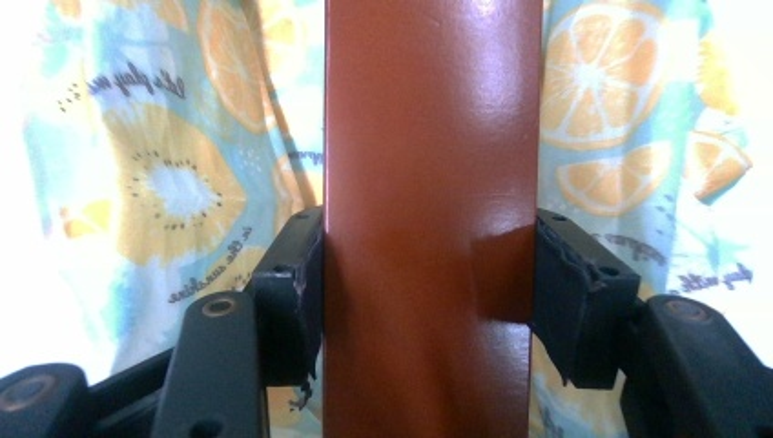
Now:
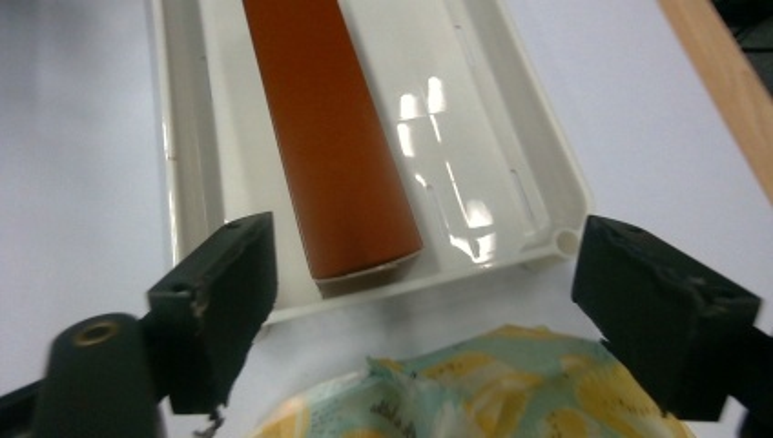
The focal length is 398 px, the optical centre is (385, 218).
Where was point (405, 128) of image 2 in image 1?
out of view
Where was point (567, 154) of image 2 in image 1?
out of view
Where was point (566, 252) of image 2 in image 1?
out of view
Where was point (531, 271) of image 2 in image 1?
out of view
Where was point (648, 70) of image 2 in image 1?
out of view
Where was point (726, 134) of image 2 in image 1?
out of view
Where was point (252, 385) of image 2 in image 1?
out of view
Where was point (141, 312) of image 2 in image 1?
out of view
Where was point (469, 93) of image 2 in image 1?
out of view
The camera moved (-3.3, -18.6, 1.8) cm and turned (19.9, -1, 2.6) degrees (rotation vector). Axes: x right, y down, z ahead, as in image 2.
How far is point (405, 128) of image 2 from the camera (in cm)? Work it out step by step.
In image 1: out of view, so can't triangulate
Depth by eye ≈ 25.0 cm
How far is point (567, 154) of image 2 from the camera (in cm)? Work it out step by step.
In image 1: out of view, so can't triangulate
Depth by eye ≈ 21.2 cm
